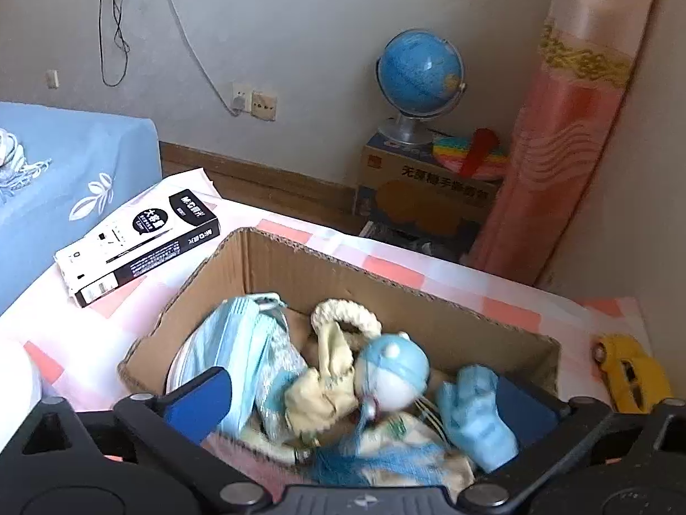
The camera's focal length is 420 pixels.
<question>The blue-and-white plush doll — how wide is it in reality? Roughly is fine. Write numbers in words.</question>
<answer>two inches</answer>
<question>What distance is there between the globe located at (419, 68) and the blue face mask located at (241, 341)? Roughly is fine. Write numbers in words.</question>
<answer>thirty-one inches</answer>
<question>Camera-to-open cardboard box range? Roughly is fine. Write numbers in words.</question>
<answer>eleven inches</answer>
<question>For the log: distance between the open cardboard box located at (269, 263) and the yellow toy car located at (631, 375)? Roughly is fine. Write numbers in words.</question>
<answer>twelve inches</answer>
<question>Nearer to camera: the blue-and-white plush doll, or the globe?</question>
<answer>the blue-and-white plush doll</answer>
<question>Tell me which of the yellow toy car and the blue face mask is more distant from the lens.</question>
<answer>the yellow toy car</answer>
